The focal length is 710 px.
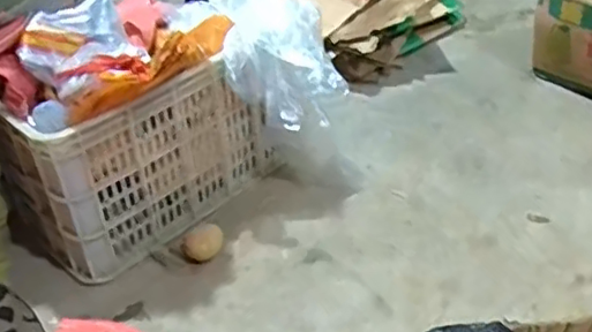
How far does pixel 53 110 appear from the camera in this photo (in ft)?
3.319

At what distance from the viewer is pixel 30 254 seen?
1.207m

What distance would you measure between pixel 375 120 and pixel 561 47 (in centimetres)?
42.4

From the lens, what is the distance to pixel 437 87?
5.124ft

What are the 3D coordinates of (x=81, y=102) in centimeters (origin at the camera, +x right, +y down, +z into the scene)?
(-30.1, -9.0, 99.3)

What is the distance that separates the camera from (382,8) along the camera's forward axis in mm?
1567

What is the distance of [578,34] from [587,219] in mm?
437

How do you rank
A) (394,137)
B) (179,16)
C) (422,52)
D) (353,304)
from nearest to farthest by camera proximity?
1. (353,304)
2. (179,16)
3. (394,137)
4. (422,52)

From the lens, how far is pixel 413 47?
1.655 meters

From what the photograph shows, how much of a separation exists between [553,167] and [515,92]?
0.917 feet

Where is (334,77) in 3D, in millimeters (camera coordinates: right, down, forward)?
(67, -155, 1242)

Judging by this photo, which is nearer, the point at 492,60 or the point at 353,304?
the point at 353,304

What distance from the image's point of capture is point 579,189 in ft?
4.122

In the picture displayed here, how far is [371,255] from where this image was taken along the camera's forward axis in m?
1.165

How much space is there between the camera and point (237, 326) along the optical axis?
3.583 feet

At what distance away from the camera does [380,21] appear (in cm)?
151.0

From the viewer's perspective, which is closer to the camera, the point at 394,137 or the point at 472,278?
the point at 472,278

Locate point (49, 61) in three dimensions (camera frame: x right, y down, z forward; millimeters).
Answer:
(-365, -154, 1041)

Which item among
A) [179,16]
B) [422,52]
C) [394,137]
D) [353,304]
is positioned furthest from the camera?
[422,52]

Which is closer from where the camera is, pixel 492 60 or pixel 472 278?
pixel 472 278

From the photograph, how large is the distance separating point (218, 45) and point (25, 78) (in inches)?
12.45

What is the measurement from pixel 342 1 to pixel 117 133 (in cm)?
81.3

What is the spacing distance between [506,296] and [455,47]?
31.64 inches
